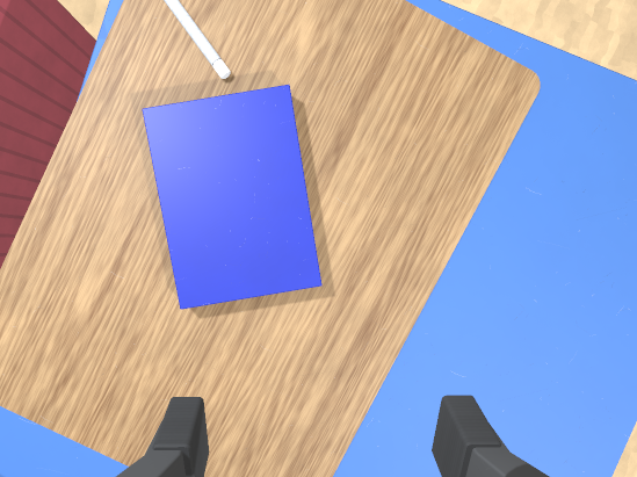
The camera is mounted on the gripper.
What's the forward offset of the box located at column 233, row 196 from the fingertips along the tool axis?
Roughly 28.2 centimeters.
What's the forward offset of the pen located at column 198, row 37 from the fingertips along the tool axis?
Roughly 34.8 centimeters.
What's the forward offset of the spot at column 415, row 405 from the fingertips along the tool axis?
Roughly 23.7 centimeters.
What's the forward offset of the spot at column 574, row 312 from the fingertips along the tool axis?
Roughly 26.9 centimeters.
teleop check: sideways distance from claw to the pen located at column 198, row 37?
Close to 9.1 centimeters left.
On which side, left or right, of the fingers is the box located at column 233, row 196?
I'm going with left.
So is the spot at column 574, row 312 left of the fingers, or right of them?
Looks like right.
